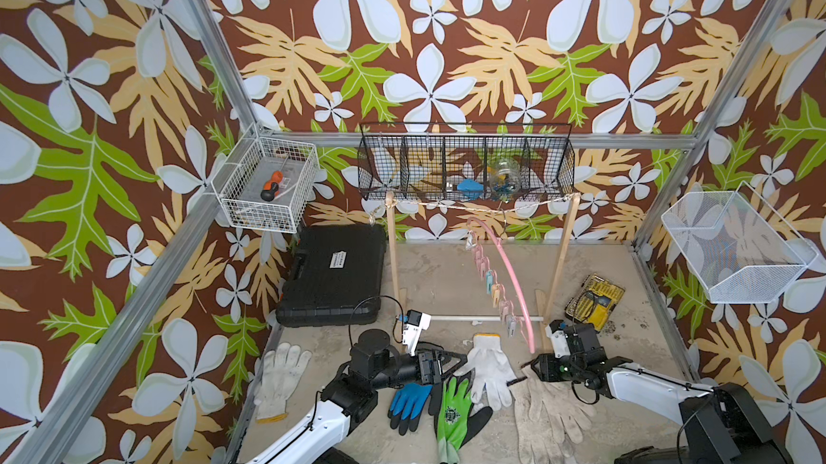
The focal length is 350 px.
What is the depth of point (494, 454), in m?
0.81
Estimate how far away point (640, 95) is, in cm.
87.7
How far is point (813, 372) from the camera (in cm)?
64.9
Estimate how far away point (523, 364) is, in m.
0.93
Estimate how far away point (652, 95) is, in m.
0.88
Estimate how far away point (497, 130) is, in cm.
95.2
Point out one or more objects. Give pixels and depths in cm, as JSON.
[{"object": "blue rubber glove", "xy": [404, 411], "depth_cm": 83.2}, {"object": "white cotton glove", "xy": [490, 371], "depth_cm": 92.2}, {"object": "black wire basket", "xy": [447, 162], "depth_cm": 99.4}, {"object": "black plastic tool case", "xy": [334, 279], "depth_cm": 104.2}, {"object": "white mesh basket", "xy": [738, 250], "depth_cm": 82.8}, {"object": "wooden drying rack frame", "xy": [547, 312], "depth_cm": 96.9}]
